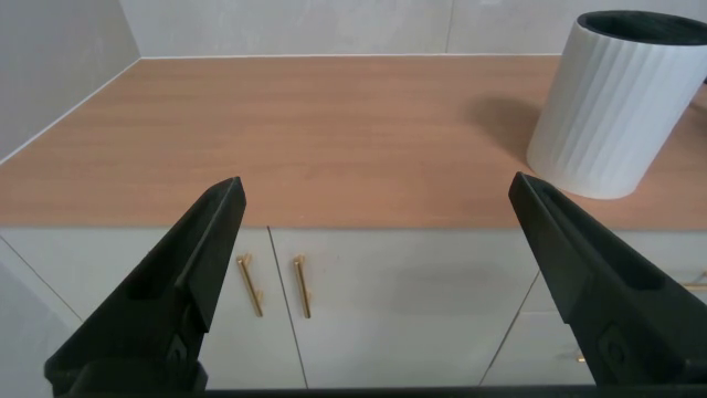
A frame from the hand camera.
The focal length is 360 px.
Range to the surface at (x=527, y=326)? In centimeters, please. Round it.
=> 66 cm
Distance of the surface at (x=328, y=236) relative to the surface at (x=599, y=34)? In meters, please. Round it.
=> 0.39 m
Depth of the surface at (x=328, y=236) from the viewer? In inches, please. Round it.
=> 19 in
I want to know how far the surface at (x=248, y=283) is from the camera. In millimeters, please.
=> 534 mm
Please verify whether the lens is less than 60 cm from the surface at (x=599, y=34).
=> yes
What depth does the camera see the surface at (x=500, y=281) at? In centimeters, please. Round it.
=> 56 cm
